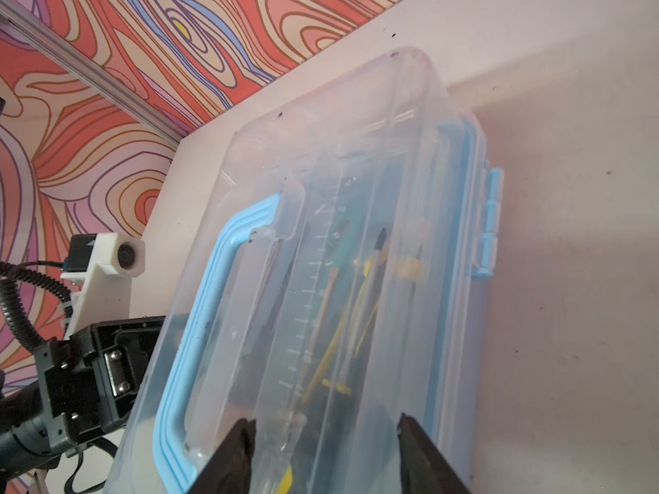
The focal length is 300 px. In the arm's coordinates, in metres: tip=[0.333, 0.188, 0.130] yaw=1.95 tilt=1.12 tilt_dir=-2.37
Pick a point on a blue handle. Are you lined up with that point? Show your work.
Blue handle: pixel (178, 473)
Going straight down, the gripper lands at: (440, 438)
Error right in the image ≈ -0.080 m
Error up in the image ≈ -0.012 m
Image right, in the arm's axes = (cos(yaw), sin(yaw)) = (cos(1.95), sin(1.95)) = (-0.370, 0.929)
Image up, in the arm's axes = (-sin(yaw), cos(yaw)) = (-0.929, -0.370)
Move = error right × image right + error up × image up = -0.080 × (-0.370, 0.929) + (-0.012) × (-0.929, -0.370) = (0.041, -0.070) m
Target = tip + move = (0.333, 0.188) + (0.041, -0.070) = (0.374, 0.118) m
Distance to move = √(0.041² + (-0.070)²) = 0.081 m
Lined up (within 0.02 m)? 0.081 ≥ 0.02, so no
